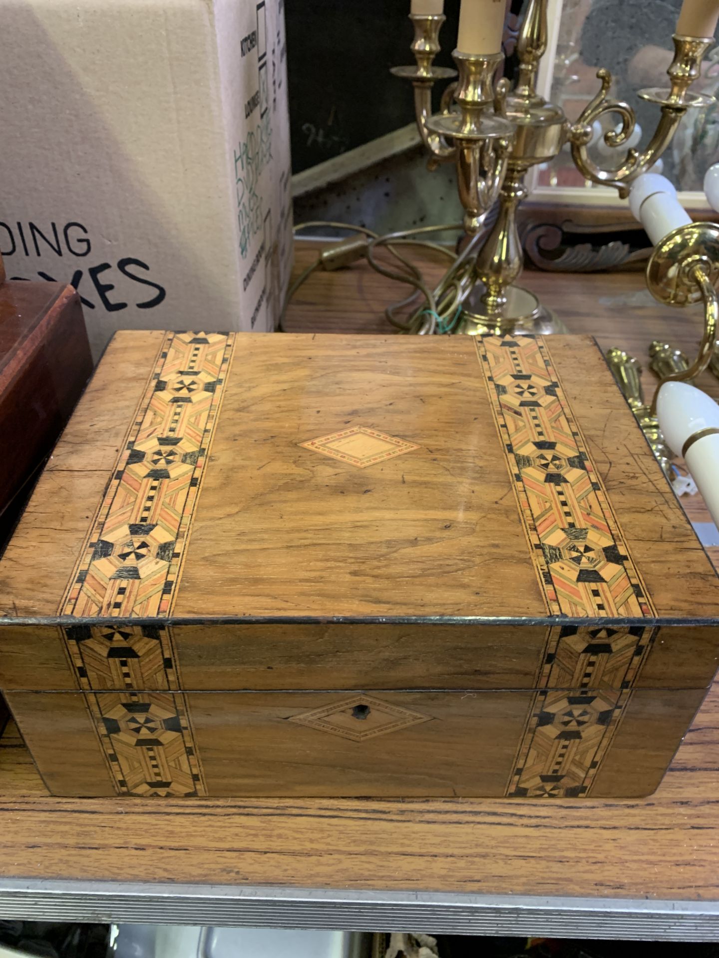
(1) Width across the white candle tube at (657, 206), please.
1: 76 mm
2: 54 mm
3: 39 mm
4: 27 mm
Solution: 4
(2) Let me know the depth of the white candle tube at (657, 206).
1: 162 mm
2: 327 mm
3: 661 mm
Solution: 3
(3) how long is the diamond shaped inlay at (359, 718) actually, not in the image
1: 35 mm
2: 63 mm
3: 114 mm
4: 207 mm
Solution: 2
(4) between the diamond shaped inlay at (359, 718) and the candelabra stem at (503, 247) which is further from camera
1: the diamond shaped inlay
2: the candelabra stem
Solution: 2
